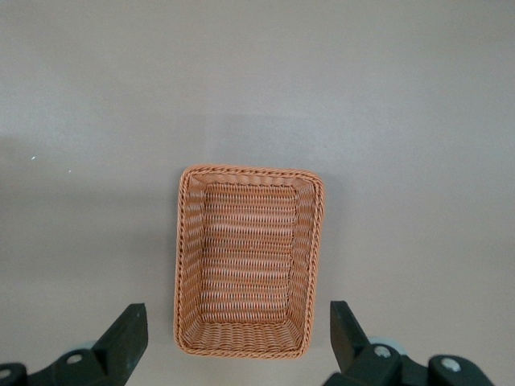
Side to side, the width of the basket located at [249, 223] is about 24 cm.
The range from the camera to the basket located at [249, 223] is 59 cm.
